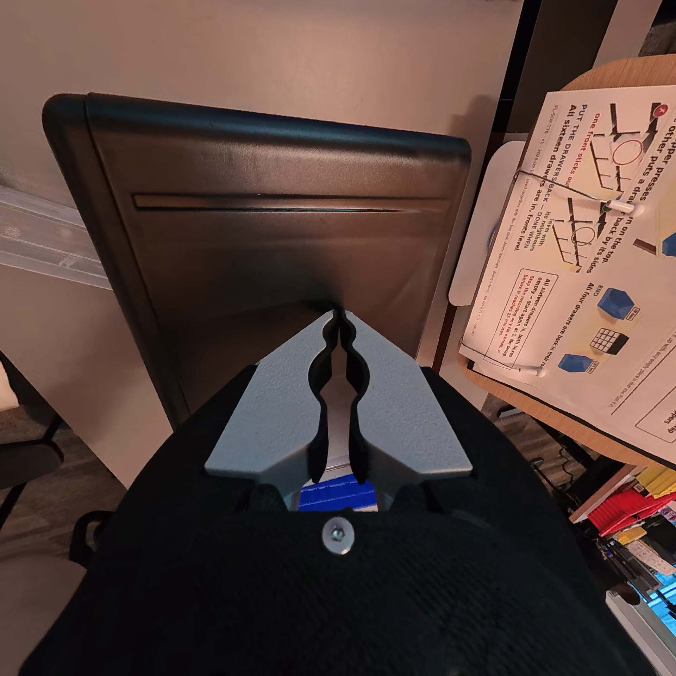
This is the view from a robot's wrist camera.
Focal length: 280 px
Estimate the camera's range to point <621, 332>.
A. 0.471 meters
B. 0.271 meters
B
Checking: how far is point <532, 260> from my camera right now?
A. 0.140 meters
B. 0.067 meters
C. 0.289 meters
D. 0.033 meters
C
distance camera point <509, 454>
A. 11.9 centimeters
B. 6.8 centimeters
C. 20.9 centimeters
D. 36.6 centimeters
B
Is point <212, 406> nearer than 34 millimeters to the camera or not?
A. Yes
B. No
B
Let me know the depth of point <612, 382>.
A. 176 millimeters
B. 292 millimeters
B
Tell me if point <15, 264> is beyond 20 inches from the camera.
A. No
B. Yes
A
